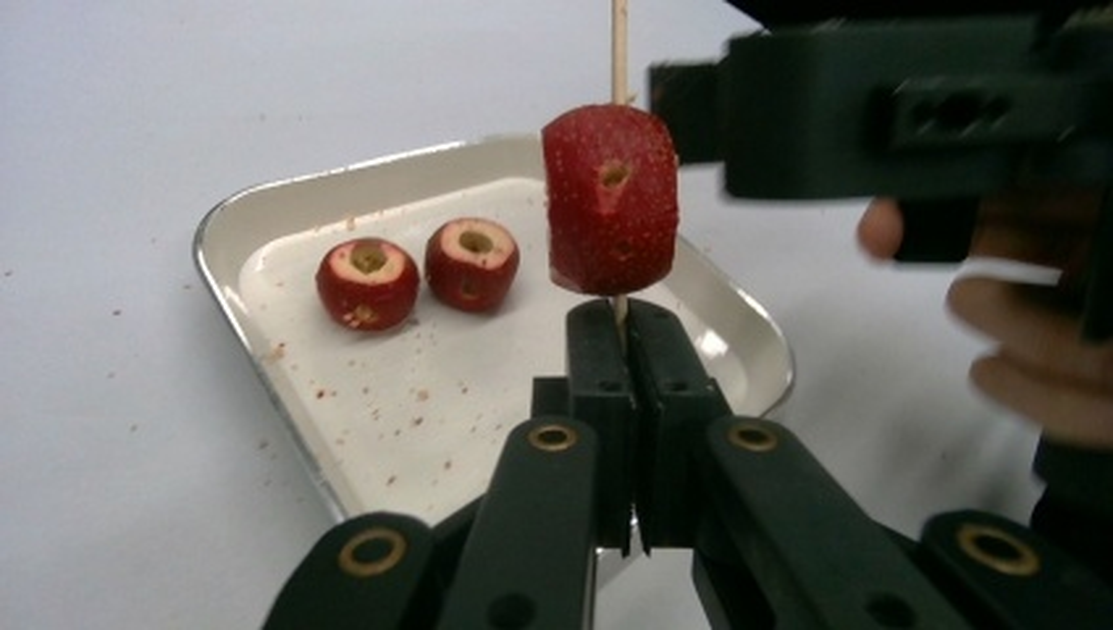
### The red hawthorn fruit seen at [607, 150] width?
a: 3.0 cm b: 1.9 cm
b: 1.9 cm

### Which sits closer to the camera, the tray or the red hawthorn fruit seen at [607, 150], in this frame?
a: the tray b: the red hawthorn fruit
b: the red hawthorn fruit

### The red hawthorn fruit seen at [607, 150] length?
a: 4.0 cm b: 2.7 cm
b: 2.7 cm

